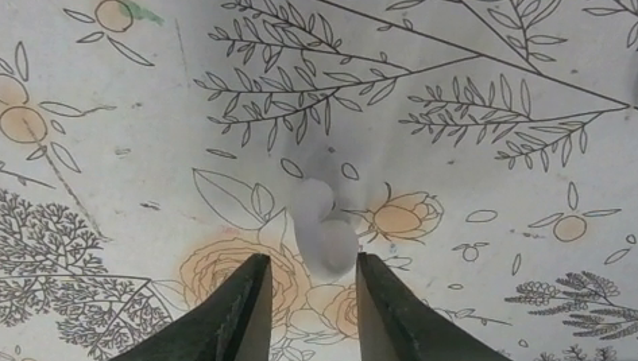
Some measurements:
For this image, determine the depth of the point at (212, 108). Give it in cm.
Roughly 14.7 centimetres

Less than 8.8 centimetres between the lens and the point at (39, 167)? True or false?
False

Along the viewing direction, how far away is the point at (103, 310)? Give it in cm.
Roughly 19.0 centimetres

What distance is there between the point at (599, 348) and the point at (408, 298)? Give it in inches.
Roughly 4.7 inches

